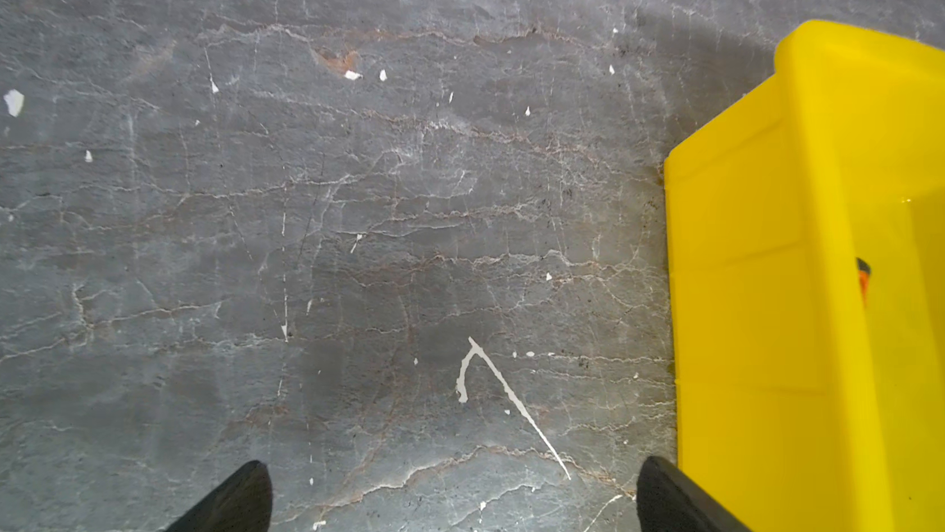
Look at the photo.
To be in line with the bin near x=836, y=397, the fingertips should slide 0.111 m right.
The forward distance from the fingertips along the approach axis to the bin near x=836, y=397 is 0.020 m.
